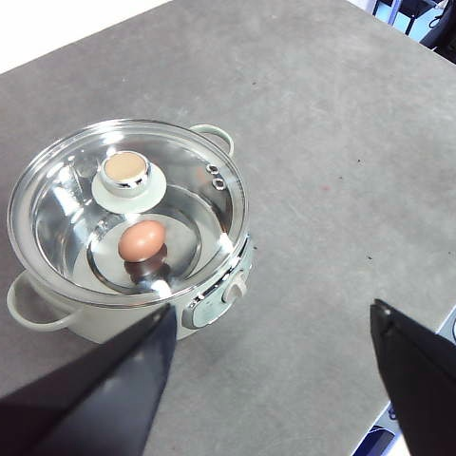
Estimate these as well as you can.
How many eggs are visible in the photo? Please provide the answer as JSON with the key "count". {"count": 1}
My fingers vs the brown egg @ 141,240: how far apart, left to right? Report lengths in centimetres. Should be 15.1 cm to the left.
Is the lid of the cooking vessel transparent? Yes, the lid is transparent.
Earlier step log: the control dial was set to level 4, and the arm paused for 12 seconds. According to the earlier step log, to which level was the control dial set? Level 4.
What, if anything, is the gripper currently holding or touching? Nothing.
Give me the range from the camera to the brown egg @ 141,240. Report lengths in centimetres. I'd say 49.5 cm.
